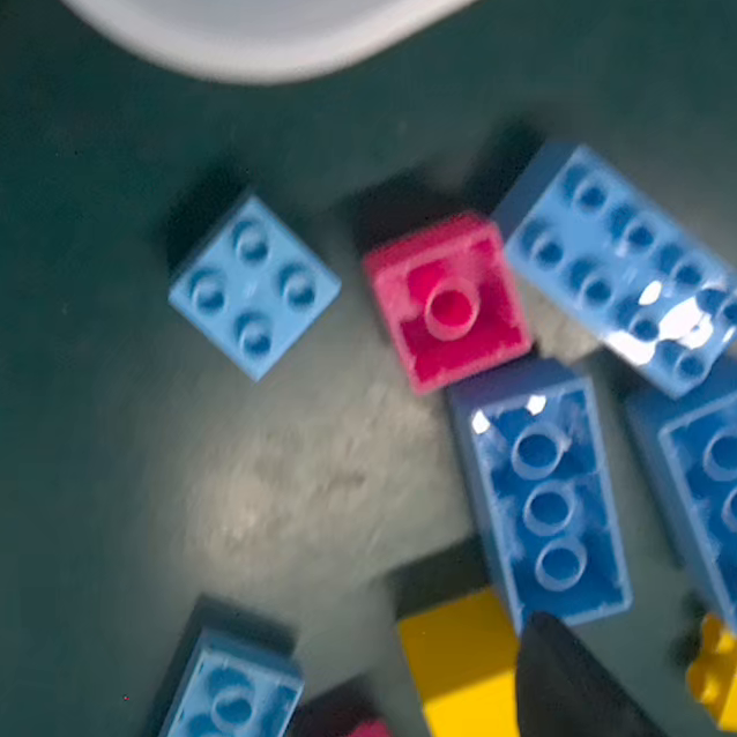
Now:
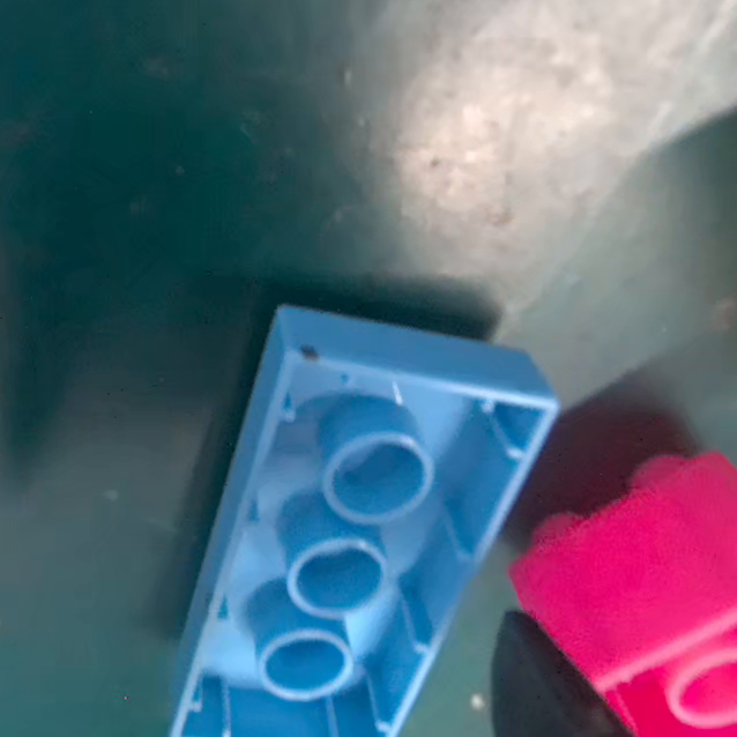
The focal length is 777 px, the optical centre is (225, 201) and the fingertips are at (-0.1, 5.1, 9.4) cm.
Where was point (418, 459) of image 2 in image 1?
[251, 705]
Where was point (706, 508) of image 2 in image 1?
out of view
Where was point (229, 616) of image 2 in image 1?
out of view
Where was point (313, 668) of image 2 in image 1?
out of view
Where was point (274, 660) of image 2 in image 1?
out of view
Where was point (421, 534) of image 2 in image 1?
out of view
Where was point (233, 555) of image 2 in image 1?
out of view
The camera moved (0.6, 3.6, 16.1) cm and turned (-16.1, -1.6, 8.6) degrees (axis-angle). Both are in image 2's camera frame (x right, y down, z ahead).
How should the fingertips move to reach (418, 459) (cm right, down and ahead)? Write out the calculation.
Match in image 1: (251, 705)
Lens distortion: small, but non-square pixels can throw off triangulation
Depth: about 9.1 cm
Right of the camera: about 2.3 cm
Down from the camera: about 2.8 cm
From the fingertips = (right, down, depth) - fingertips = (2.3, 2.8, 9.1) - (-0.1, 5.1, 9.4) = (2.4, -2.3, -0.3) cm
Between the fingers? no
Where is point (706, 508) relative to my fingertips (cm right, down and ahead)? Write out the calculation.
Match in image 1: out of view, so can't triangulate
Depth: about 9.8 cm
Right of the camera: about 6.0 cm
Down from the camera: about 3.6 cm
From the fingertips = (right, down, depth) - fingertips = (6.0, 3.6, 9.8) - (-0.1, 5.1, 9.4) = (6.1, -1.5, 0.4) cm
Between the fingers? no
